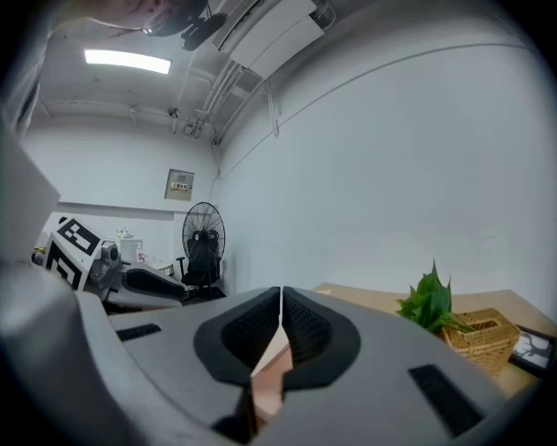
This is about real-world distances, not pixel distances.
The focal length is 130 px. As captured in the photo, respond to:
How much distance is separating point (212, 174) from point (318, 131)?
224.0 cm

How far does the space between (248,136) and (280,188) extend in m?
1.100

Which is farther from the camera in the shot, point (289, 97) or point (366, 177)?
point (289, 97)

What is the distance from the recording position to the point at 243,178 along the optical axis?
5.455 ft

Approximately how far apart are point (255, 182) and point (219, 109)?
5.384 feet

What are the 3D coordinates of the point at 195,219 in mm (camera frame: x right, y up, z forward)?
(-1102, 44, 1631)

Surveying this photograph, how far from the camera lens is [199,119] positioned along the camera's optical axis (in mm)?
1819

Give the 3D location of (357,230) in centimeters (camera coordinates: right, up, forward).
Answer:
(42.6, -4.0, 67.0)

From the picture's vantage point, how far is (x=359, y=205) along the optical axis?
2.187ft

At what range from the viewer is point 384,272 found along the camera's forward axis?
0.548 m

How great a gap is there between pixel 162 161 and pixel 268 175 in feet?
6.894

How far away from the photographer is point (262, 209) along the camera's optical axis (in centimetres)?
131.8

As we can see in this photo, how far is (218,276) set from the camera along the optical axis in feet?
6.290

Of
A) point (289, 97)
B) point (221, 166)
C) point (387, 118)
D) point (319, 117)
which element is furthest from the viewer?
point (221, 166)

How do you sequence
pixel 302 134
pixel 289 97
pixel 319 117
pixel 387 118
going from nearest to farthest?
pixel 387 118, pixel 319 117, pixel 302 134, pixel 289 97

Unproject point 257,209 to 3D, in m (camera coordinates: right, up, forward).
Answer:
(-0.212, 0.138, 1.377)

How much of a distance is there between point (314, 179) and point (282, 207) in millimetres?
355

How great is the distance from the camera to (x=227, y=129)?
2.128 meters

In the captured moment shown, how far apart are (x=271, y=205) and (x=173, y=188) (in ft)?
6.392

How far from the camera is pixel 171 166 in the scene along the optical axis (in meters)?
1.935

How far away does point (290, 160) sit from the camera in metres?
1.068

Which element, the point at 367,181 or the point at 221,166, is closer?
the point at 367,181
